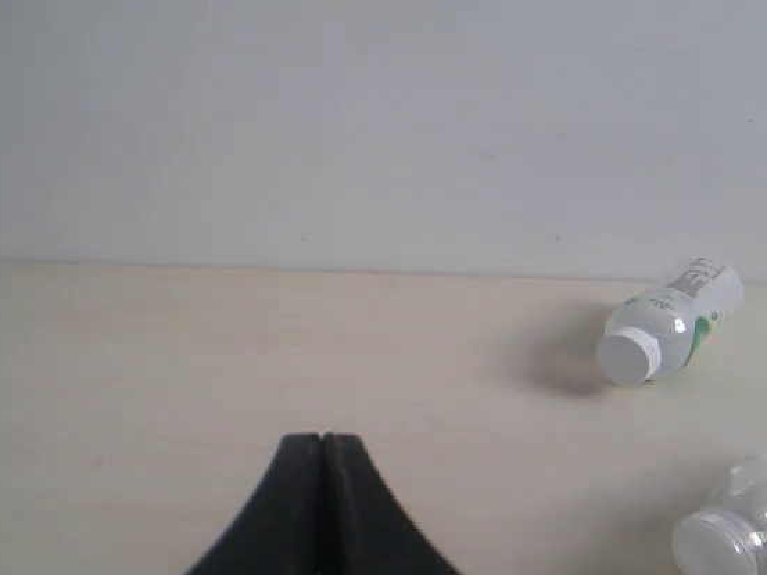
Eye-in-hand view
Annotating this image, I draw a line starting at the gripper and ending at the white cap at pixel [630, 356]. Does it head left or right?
right
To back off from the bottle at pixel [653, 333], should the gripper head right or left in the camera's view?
left
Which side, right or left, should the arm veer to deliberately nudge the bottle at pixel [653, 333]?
right
